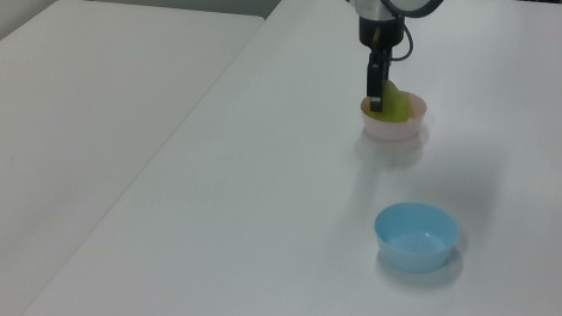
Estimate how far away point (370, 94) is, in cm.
121.9
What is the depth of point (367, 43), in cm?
120.5
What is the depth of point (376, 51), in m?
1.20
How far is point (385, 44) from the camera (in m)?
1.19
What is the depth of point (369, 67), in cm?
119.1
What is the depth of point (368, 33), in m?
1.19
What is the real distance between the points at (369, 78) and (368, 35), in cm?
7.0
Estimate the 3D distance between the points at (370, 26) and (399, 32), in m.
0.05
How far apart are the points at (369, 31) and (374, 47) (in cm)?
2.8
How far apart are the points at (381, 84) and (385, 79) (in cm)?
3.1
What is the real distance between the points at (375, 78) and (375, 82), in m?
0.008
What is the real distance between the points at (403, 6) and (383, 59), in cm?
18.7
